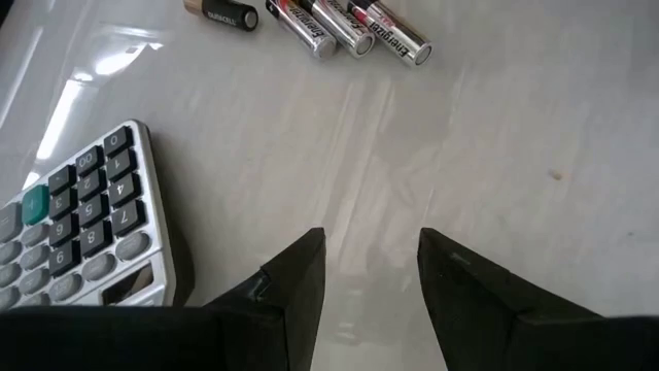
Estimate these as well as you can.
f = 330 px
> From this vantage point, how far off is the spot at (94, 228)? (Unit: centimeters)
Around 16.8 cm.
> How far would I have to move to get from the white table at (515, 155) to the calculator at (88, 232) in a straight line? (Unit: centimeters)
Around 20.8 cm.
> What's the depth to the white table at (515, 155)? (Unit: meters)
Around 0.141 m.
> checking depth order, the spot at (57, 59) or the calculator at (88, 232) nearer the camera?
The calculator at (88, 232).
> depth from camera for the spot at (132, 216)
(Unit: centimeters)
Around 16.2 cm.
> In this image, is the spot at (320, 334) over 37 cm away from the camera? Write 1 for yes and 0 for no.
0
